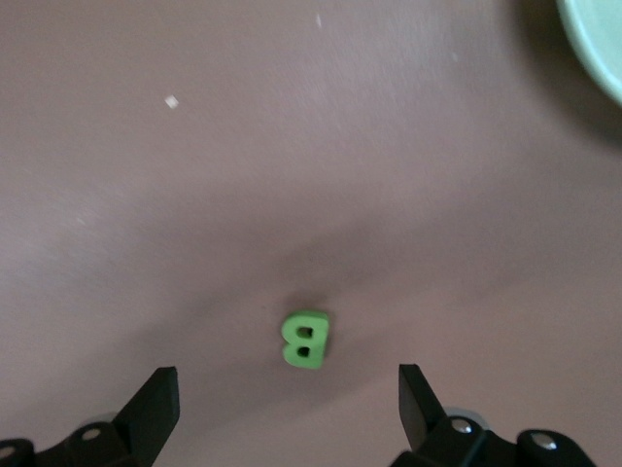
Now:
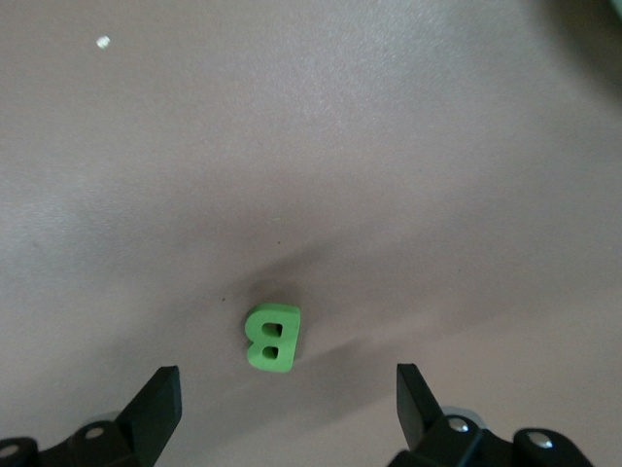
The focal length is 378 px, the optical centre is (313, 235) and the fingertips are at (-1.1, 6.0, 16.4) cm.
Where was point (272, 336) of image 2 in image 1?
[304, 337]
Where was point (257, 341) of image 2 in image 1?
[291, 342]
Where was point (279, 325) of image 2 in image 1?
[310, 328]
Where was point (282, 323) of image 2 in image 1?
[313, 327]
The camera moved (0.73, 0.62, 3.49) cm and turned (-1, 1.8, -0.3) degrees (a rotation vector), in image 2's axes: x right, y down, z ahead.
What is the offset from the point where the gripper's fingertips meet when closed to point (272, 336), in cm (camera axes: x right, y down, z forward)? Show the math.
Same point in image 1: (304, 337)
Lens distortion: small
Corrected for the turn = (304, 337) rotated by (1, -1.8, 0.3) degrees = (292, 330)
Disparity in x = 292 - 272 = 20 px
Pixels from centre = 292 - 313 = -21 px
Depth = (focal length * move right - pixels from centre * move ahead) / disparity = (378 * 0.73 - (-21) * 3.49) / 20 = (275.94 - (-73.29)) / 20 = 349.23 / 20 = 17.5 cm
Right of the camera = (x - centre x) * depth / focal length = (272 - 313) * 17.5 / 378 = -1.9 cm
Down from the camera = (y - centre y) * depth / focal length = (336 - 235) * 17.5 / 378 = 4.7 cm
Offset = (right, down, depth) - fingertips = (-1.9, 4.7, 17.5) - (-1.1, 6.0, 16.4) = (-0.8, -1.3, 1.1) cm
Between the fingers? maybe
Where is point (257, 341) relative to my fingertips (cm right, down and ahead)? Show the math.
Same point in image 1: (291, 342)
Lens distortion: small
Corrected for the turn = (291, 342) rotated by (1, -1.8, 0.3) degrees = (279, 335)
Disparity in x = 279 - 257 = 22 px
Pixels from centre = 279 - 313 = -34 px
Depth = (focal length * move right - pixels from centre * move ahead) / disparity = (378 * 0.73 - (-34) * 3.49) / 22 = (275.94 - (-118.66)) / 22 = 394.6 / 22 = 17.9 cm
Right of the camera = (x - centre x) * depth / focal length = (257 - 313) * 17.9 / 378 = -2.7 cm
Down from the camera = (y - centre y) * depth / focal length = (341 - 235) * 17.9 / 378 = 5.0 cm
Offset = (right, down, depth) - fingertips = (-2.7, 5.0, 17.9) - (-1.1, 6.0, 16.4) = (-1.6, -1.0, 1.5) cm
Between the fingers? no
